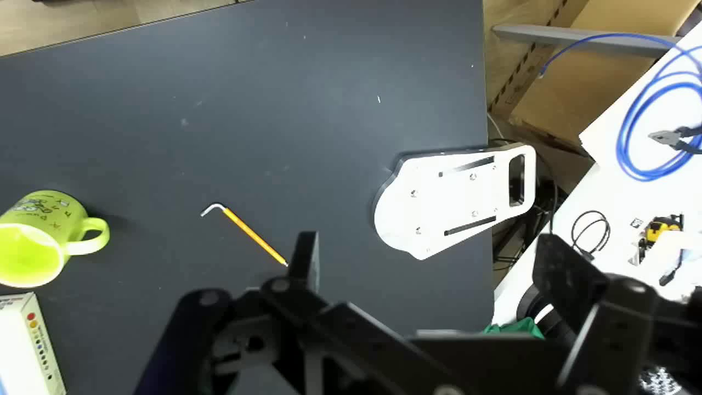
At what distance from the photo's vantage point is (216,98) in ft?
1.753

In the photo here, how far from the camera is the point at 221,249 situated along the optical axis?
2.057 feet

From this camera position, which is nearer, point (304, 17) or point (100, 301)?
point (304, 17)

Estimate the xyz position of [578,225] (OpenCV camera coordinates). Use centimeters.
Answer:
(47.0, 5.5, 84.1)

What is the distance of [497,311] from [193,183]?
67.3 centimetres

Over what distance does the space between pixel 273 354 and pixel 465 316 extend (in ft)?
2.589

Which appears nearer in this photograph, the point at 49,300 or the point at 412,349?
the point at 412,349

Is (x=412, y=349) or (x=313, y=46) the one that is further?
(x=313, y=46)

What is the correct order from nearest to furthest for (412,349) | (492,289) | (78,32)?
(412,349) → (492,289) → (78,32)

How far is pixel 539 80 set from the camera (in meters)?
1.265

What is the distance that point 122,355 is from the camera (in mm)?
665

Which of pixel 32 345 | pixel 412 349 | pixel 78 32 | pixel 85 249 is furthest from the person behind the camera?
pixel 78 32

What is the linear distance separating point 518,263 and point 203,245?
2.059ft

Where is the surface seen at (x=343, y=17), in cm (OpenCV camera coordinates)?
(-1.3, -23.9, 52.9)

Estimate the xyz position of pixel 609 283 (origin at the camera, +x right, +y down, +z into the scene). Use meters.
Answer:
(0.076, 0.025, 0.119)

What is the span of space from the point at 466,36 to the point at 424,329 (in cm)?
55.4

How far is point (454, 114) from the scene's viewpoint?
0.629 metres

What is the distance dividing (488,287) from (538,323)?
0.520 feet

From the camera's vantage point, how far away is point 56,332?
0.619 m

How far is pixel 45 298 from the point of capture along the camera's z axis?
591mm

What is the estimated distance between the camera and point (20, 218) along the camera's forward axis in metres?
0.458

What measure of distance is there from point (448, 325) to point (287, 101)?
1.840 ft

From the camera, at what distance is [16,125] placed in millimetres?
489
